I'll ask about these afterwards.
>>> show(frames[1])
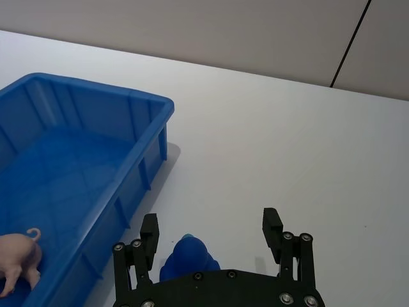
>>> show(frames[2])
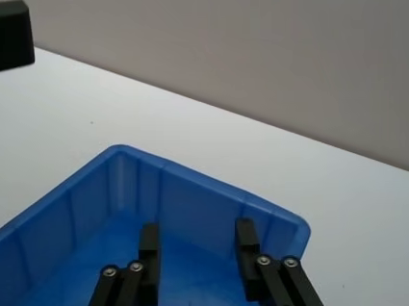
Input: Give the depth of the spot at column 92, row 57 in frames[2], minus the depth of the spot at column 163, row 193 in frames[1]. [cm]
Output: 35.4 centimetres
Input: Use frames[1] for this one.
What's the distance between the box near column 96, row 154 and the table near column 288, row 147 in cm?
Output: 24.5 centimetres
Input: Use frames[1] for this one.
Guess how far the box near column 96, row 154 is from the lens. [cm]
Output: 30.2 centimetres
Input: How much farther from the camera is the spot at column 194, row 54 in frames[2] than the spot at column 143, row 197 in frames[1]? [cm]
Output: 28.0 centimetres
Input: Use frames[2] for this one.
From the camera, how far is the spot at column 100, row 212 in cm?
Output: 33.7 centimetres
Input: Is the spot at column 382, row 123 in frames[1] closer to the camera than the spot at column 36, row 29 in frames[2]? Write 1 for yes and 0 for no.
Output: 1
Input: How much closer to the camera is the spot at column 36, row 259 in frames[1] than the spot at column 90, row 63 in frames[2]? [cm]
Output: 43.2 centimetres
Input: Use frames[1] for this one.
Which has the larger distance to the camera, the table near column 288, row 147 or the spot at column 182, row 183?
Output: The table near column 288, row 147
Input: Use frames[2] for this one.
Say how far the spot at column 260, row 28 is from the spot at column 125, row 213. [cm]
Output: 29.2 centimetres
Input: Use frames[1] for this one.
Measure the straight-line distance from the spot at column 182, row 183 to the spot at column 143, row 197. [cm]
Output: 4.5 centimetres
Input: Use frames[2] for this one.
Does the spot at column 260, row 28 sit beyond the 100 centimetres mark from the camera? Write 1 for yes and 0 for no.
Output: 0
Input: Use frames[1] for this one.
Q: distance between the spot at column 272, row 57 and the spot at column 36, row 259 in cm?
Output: 45.4 centimetres
